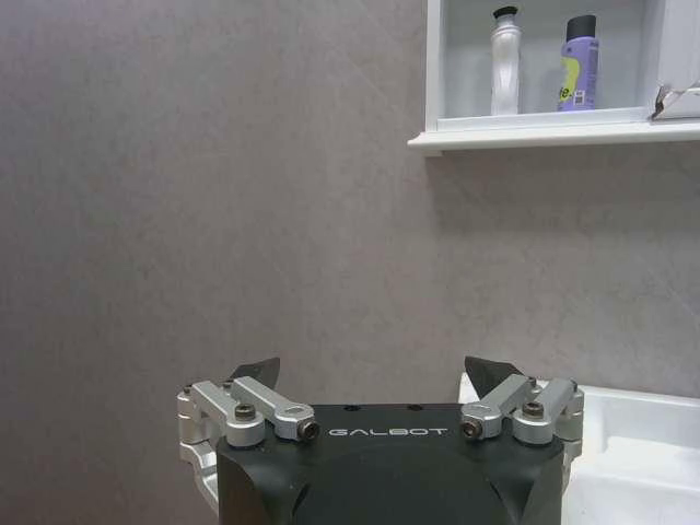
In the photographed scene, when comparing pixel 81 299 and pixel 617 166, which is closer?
pixel 617 166

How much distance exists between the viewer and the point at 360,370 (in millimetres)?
817

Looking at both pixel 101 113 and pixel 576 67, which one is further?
pixel 101 113

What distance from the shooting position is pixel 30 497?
4.049 ft

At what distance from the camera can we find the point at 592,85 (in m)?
0.55

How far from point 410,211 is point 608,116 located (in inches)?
12.37

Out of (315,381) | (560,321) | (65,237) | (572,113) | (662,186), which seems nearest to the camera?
(572,113)

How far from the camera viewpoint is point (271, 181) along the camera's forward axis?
2.677 feet

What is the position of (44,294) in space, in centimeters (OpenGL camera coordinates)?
(-77.3, -6.6, -107.6)

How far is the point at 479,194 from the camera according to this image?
2.272ft

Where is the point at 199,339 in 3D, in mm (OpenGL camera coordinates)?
(-329, -155, -933)

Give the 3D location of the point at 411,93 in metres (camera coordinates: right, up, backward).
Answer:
(0.100, 0.288, -0.706)

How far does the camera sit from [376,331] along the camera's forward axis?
0.79 m

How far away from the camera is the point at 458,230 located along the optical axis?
2.336ft

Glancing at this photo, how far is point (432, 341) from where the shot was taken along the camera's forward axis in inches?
29.87

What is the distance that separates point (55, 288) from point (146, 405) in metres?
0.37

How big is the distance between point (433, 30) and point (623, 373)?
58.4cm

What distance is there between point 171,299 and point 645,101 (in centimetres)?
91.3

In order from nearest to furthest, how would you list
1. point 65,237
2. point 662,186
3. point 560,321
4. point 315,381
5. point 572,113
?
1. point 572,113
2. point 662,186
3. point 560,321
4. point 315,381
5. point 65,237

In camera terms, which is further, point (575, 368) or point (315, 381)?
point (315, 381)

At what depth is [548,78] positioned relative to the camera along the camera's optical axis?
63.1 cm

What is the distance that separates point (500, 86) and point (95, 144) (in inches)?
33.59

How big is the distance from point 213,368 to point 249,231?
1.041 ft
